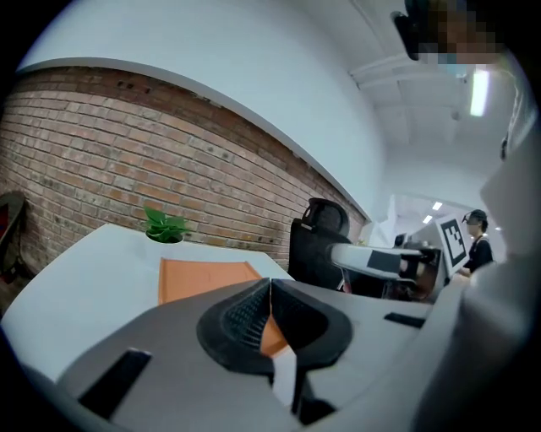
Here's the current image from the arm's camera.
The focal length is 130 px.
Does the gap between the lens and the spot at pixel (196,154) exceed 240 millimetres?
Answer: Yep.
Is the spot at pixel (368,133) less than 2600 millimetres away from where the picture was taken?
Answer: Yep.
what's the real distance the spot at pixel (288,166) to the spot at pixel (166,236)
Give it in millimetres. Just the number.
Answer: 838
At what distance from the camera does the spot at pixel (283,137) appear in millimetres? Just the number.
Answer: 686
